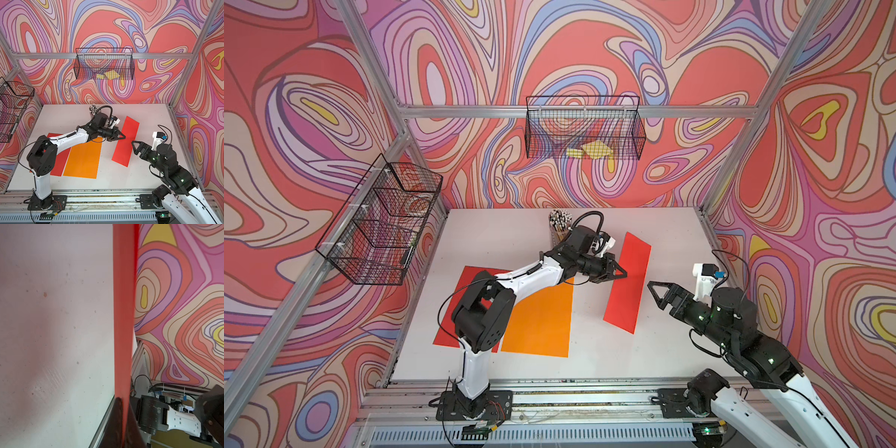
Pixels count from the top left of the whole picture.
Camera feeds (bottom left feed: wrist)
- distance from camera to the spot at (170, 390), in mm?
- About 714 mm
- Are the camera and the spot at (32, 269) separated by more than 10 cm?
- Yep
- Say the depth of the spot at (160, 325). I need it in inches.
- About 21.9 in
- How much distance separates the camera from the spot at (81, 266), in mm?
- About 280 mm
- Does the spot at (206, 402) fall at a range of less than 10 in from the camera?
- Yep
